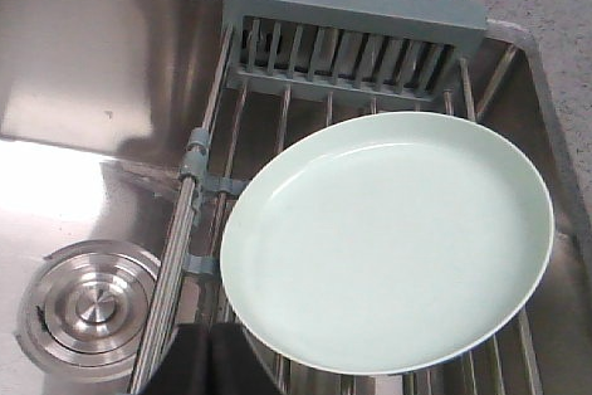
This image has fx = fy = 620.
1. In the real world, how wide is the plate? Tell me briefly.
It's about 0.181 meters across.
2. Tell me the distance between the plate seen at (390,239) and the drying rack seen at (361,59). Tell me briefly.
Around 0.186 meters.
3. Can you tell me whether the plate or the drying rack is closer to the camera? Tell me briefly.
The nearer one is the plate.
